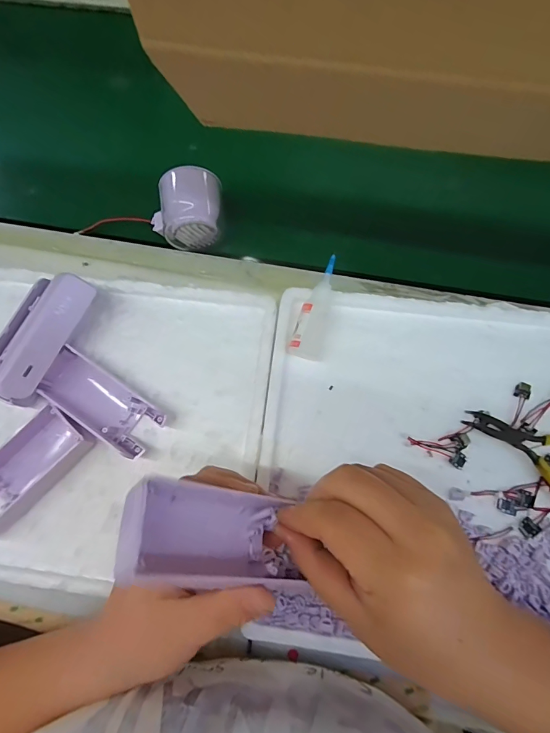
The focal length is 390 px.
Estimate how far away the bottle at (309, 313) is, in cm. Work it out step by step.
Edges: (332, 255), (307, 359)
Physical span ≈ 9.1 cm
Span in pixels = √((332 − 307)² + (359 − 255)²) = 107 px
Distance from the camera = focal length × physical span / span in pixels = 390 × 9.1 / 107 = 33.2 cm
